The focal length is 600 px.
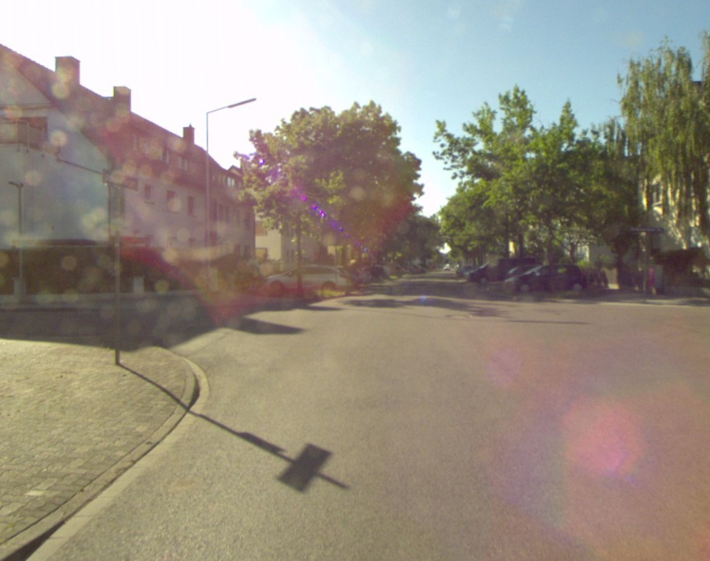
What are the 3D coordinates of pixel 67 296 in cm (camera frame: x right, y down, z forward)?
(-1105, 57, 2400)

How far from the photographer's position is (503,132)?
3591 cm

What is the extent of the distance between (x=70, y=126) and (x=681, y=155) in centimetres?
2691

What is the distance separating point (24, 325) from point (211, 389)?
36.1 ft

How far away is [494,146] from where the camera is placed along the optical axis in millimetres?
31866

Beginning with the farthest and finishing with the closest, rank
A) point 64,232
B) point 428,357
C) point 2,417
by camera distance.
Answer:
point 64,232
point 428,357
point 2,417

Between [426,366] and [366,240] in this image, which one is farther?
[366,240]

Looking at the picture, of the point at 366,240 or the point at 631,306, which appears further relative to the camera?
the point at 366,240

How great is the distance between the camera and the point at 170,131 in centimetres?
4745

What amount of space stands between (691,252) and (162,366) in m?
27.1

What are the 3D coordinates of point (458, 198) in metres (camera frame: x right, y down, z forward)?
(11.66, -9.13, 65.67)

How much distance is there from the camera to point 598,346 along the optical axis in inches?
450

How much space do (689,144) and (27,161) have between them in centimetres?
2705

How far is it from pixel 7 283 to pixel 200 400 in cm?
1977

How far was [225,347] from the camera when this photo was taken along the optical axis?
476 inches

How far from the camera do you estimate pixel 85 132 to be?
28.6 meters

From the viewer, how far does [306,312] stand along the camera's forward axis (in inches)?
732

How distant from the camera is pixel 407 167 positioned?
4014 centimetres

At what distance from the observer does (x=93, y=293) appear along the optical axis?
24.2 metres

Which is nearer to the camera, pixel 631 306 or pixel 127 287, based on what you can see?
pixel 631 306

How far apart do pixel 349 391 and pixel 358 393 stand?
113 mm

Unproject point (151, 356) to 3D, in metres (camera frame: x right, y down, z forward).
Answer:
(-3.45, 1.30, 10.57)

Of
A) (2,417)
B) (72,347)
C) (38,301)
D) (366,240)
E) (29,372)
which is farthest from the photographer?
(366,240)
